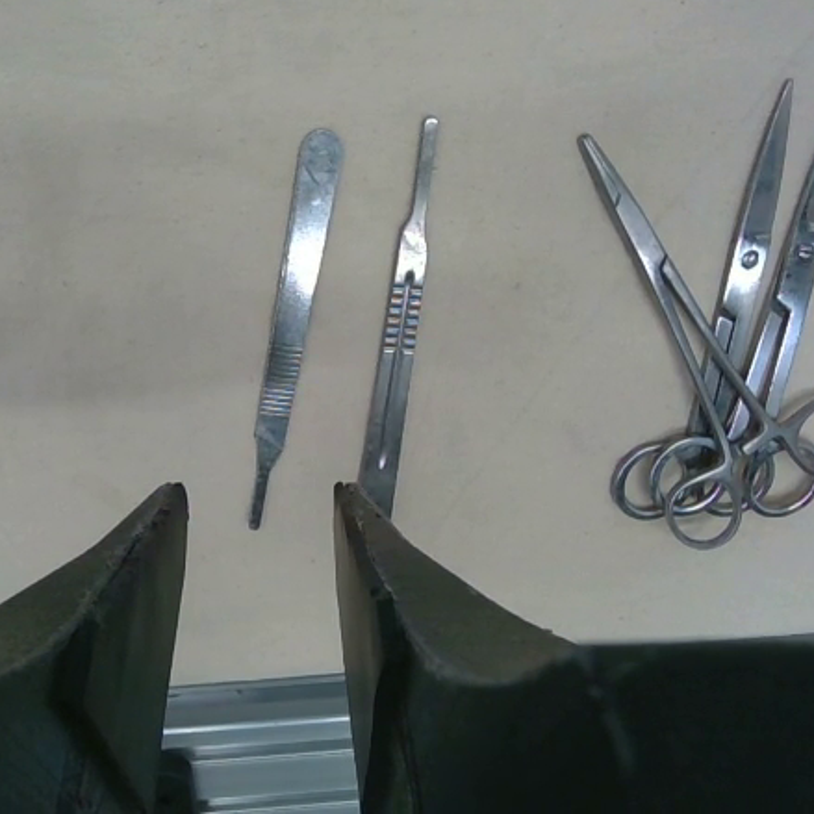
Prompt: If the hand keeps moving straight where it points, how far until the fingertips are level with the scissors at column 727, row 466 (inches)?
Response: 1.9 inches

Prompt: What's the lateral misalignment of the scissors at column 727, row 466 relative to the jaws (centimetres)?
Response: 14.3 centimetres right

